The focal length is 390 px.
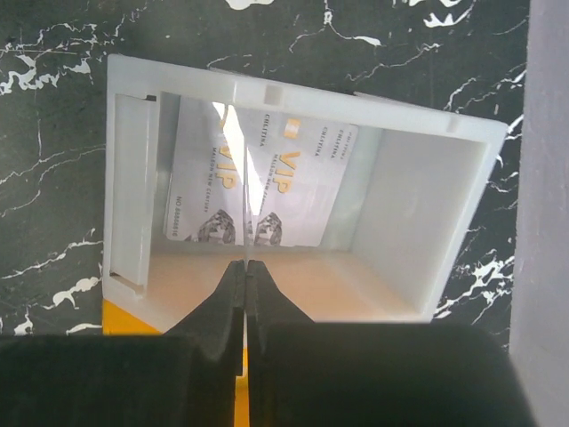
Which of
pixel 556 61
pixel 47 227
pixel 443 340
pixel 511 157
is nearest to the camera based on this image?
pixel 443 340

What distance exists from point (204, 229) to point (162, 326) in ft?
0.22

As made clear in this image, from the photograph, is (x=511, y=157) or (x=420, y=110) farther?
(x=511, y=157)

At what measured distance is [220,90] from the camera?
13.5 centimetres

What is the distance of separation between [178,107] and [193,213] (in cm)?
6.0

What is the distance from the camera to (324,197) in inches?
10.14

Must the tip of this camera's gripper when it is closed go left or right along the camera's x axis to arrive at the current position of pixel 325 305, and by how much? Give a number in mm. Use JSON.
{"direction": "right", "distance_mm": 37}

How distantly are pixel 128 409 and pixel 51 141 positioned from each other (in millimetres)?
194

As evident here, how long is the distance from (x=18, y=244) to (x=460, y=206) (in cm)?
23.4

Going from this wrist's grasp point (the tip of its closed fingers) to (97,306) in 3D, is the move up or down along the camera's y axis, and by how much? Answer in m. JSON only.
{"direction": "down", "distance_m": 0.037}

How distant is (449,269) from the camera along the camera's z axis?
0.718 ft

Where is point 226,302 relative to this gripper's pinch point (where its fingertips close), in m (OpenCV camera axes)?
(0.000, 0.002, -0.051)

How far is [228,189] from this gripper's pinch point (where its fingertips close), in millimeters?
85

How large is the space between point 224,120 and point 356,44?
9.2cm

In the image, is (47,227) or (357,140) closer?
(47,227)

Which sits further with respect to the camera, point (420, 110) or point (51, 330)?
point (51, 330)

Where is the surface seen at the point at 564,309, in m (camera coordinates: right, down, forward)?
(0.252, 0.087, 0.367)

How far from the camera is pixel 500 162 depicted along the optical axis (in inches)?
12.60

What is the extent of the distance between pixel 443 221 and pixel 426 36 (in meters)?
0.12

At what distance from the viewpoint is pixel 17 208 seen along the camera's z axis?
188mm

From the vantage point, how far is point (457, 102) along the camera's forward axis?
10.94 inches

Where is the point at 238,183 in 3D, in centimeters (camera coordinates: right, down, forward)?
(-2.7, -1.7, 22.5)

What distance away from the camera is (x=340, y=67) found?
23.2cm

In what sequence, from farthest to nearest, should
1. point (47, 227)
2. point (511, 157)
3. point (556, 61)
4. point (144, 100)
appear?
point (511, 157), point (556, 61), point (47, 227), point (144, 100)

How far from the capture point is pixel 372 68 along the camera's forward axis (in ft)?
0.79

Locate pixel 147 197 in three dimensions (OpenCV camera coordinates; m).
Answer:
(-0.063, -0.007, 0.170)

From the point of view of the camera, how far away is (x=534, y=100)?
11.99 inches
